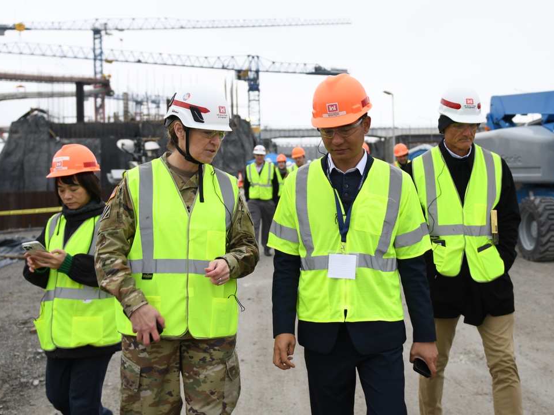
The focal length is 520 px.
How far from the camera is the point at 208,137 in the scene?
2832 mm

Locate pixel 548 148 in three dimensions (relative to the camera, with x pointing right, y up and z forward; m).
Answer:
(5.04, 1.10, 9.66)

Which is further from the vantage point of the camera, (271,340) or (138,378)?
(271,340)

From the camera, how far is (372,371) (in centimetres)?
253

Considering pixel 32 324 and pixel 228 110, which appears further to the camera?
pixel 32 324

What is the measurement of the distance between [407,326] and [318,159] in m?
3.88

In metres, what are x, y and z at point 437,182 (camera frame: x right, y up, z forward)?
(1.07, 0.17, 3.46)

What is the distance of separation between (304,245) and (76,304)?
1554 millimetres

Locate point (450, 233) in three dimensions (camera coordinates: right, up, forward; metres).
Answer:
(1.13, -0.17, 3.39)

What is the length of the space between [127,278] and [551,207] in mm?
9027

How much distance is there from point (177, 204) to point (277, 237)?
1.83 ft

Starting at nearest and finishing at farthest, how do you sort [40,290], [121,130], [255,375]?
[255,375], [40,290], [121,130]

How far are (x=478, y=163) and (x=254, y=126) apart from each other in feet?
212

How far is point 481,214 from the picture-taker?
338 centimetres

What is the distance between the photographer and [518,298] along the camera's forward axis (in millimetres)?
7283

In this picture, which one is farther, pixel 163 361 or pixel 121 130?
pixel 121 130

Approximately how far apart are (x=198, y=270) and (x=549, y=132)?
9.16 m

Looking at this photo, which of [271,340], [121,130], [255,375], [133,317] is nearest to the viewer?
[133,317]

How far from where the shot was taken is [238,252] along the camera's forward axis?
2.82m

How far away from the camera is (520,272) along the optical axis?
29.2 feet

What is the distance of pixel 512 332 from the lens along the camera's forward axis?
3377mm

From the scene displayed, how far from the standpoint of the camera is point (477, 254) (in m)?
3.34

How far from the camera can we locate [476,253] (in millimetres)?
3339
